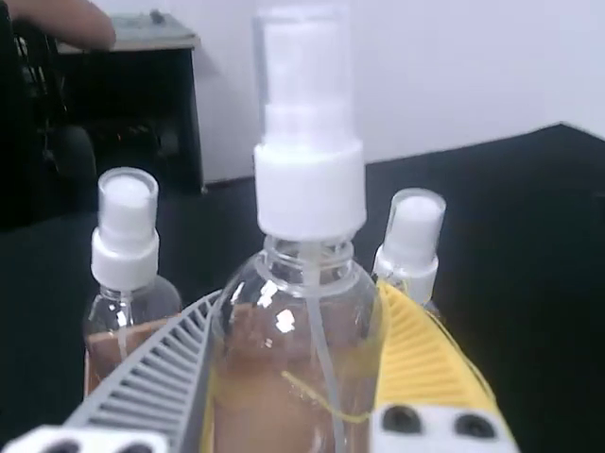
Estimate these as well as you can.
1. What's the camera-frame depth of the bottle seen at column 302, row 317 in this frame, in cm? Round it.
Looks like 9 cm.
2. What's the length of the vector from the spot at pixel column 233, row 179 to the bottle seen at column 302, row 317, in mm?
I'd say 2008 mm.
